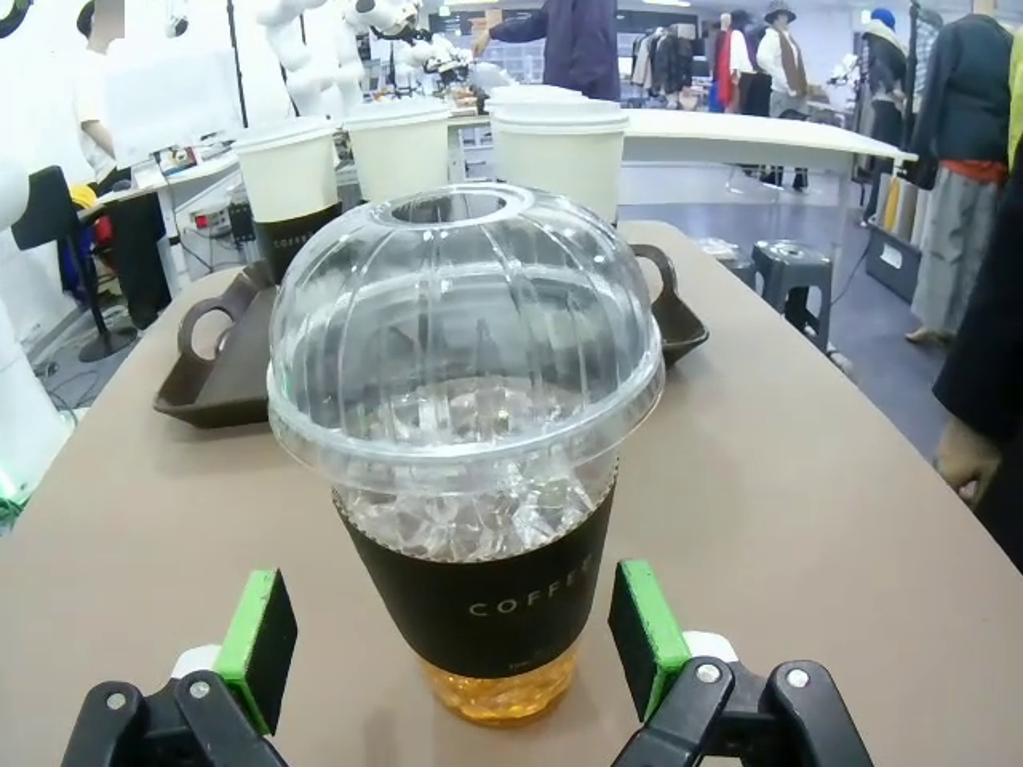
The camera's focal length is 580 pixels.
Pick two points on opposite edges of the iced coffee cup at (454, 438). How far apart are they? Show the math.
Real size ≈ 8.1 cm
Edges: (269, 381), (612, 488)
Size in pixels = √((612 - 269)² + (488 - 381)²) = 359 px
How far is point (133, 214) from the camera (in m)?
2.220
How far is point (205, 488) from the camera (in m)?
0.311
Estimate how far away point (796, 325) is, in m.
2.081
